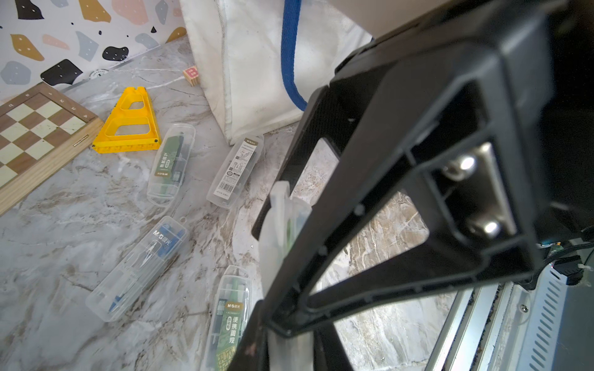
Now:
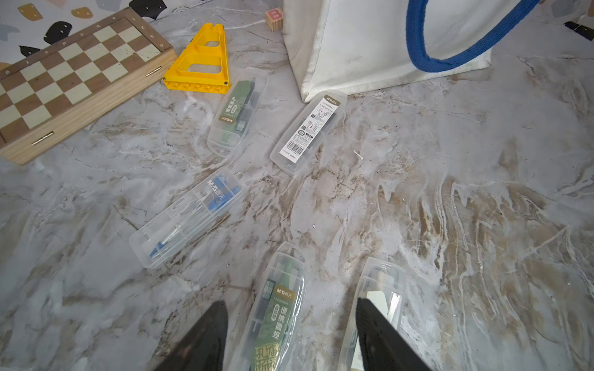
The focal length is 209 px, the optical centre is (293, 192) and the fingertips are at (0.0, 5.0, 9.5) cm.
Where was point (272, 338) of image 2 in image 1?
[229, 344]
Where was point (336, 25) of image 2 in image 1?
[239, 90]
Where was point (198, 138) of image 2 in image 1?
[138, 194]
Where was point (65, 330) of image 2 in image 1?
out of view
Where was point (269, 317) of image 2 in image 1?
[224, 329]
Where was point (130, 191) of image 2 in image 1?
[77, 258]
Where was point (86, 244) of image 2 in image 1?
[38, 318]
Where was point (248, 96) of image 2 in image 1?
[178, 149]
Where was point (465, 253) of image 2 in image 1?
[363, 237]
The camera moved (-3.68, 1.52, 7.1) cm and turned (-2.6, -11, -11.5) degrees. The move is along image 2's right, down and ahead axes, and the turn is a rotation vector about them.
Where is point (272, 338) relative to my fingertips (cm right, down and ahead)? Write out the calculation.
Same point in image 1: (229, 344)
Lens distortion: small, but non-square pixels can throw off triangulation
Estimated depth ≈ 18.8 cm
Right of the camera ≈ -1.9 cm
Down from the camera ≈ 12.3 cm
From the fingertips = (right, down, depth) - fingertips = (-1.9, 12.3, 18.8) - (0.0, 5.0, 9.5) = (-1.9, 7.3, 9.3) cm
Between the fingers? no
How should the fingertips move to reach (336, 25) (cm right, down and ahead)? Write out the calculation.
Same point in image 1: (239, 90)
Lens distortion: small
Corrected for the turn = (239, 90) rotated by (2.6, 11, 11.5) degrees = (301, 76)
Shift in y = 76 - 25 = 51 px
Pixels from centre = 76 - 192 = -116 px
Depth = (focal length * move down - pixels from centre * move ahead) / shift = (209 * 1.52 - (-116) * 7.1) / 51 = (317.68 - (-823.6)) / 51 = 1141.28 / 51 = 22.4 cm
Right of the camera ≈ 4.6 cm
Down from the camera ≈ -16.9 cm
From the fingertips = (right, down, depth) - fingertips = (4.6, -16.9, 22.4) - (0.0, 5.0, 9.5) = (4.6, -21.9, 12.9) cm
Between the fingers? no
